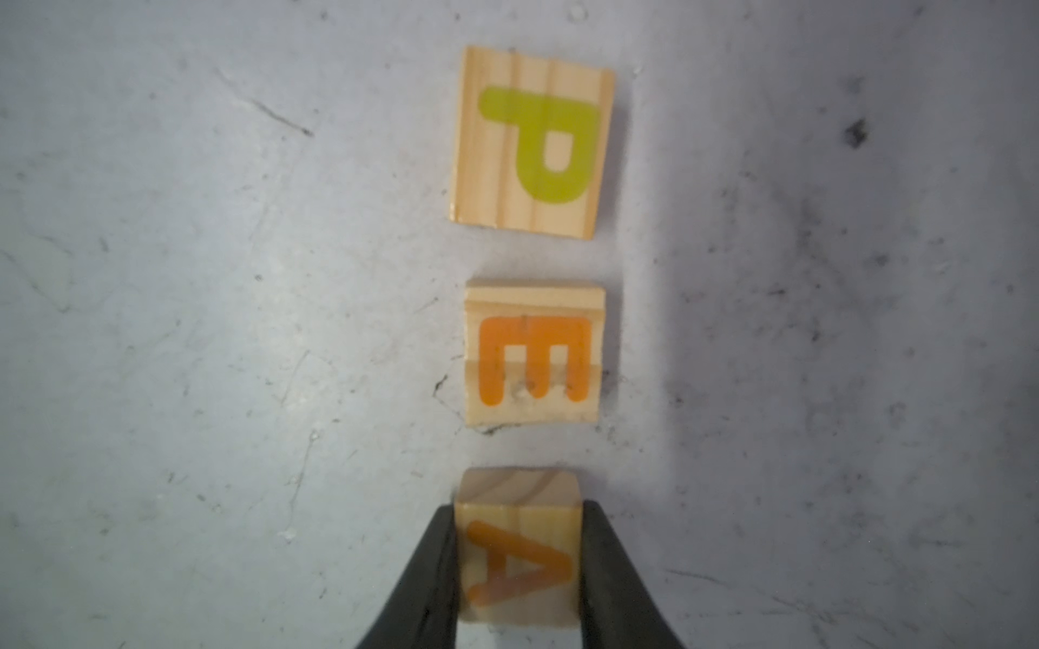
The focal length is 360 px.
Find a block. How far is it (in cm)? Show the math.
Position in the image: (536, 106)
Endpoints: (456, 133), (605, 152)
Apparent size = sqrt((605 - 456)^2 + (152 - 133)^2) = 150 px
True size: about 2.9 cm
Distance = focal length * true size / apparent size = 360 * 2.9 / 150 = 7.0 cm
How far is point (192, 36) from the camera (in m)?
0.075
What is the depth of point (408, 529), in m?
0.100
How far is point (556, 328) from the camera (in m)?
0.077
